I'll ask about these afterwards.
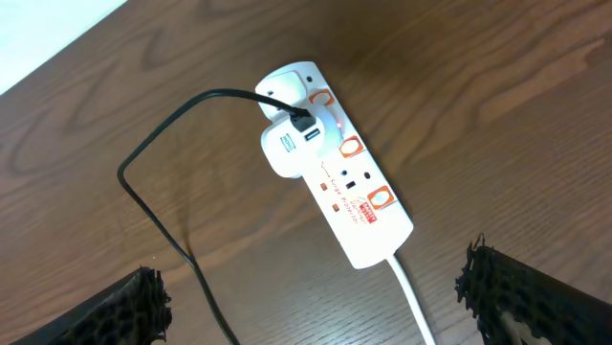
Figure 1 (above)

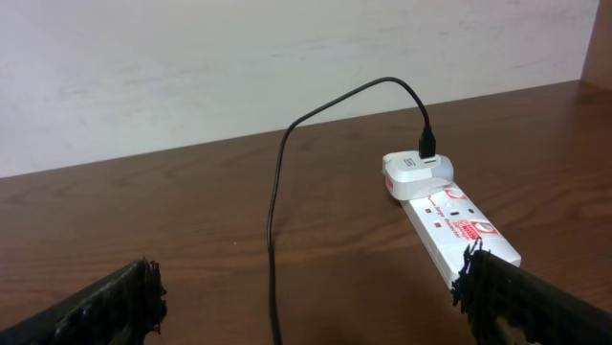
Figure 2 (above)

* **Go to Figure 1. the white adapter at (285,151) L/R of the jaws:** Left.
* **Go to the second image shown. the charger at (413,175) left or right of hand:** Right.
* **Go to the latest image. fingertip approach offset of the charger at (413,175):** 226 millimetres.
